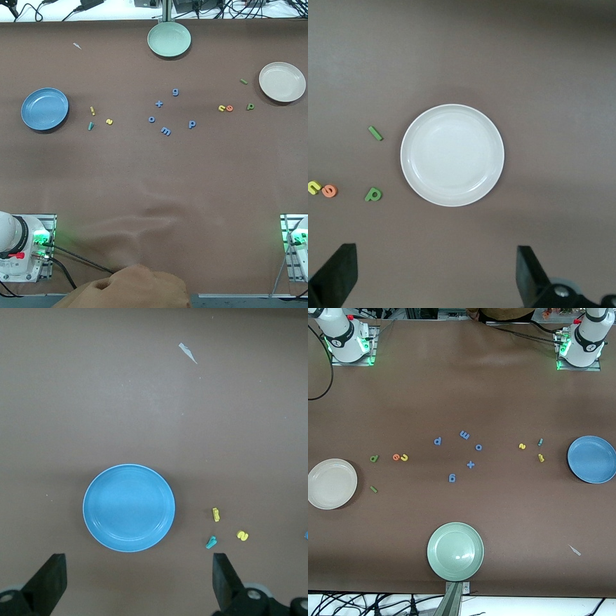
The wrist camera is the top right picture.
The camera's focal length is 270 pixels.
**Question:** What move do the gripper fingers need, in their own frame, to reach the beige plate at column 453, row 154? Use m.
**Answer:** right by 0.007 m, then up by 0.012 m, then forward by 0.380 m

